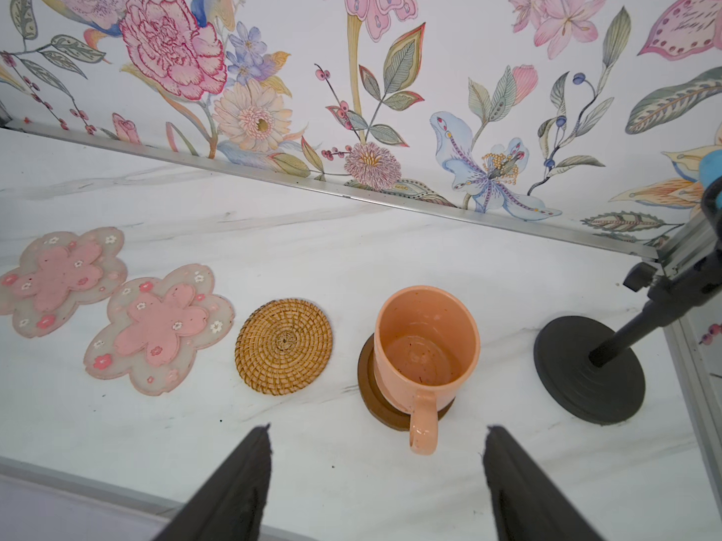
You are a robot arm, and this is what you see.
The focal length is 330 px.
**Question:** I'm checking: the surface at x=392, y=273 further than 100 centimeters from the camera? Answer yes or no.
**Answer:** no

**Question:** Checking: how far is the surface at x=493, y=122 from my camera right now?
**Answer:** roughly 41.8 centimeters

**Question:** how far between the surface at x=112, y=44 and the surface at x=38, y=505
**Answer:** roughly 52.6 centimeters

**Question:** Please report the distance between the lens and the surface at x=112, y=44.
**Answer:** roughly 48.3 centimeters

